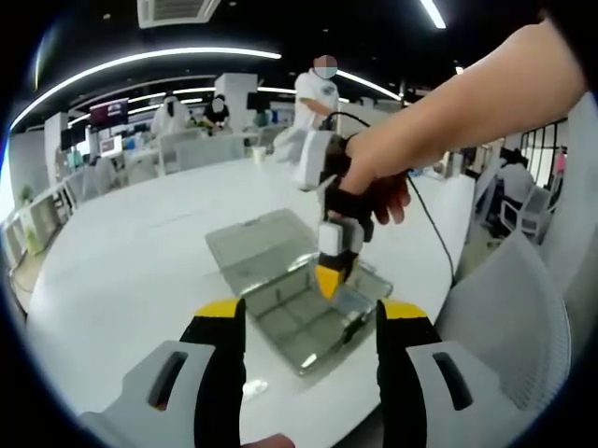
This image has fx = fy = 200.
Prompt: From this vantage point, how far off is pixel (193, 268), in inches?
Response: 12.2 in

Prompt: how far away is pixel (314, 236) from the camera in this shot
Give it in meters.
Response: 0.336 m

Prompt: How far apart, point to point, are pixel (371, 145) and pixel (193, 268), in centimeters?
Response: 33.9 cm

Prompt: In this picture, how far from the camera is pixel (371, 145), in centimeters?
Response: 16.6 cm

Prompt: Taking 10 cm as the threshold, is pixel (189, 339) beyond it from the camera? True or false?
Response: false

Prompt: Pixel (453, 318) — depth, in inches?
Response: 8.3 in

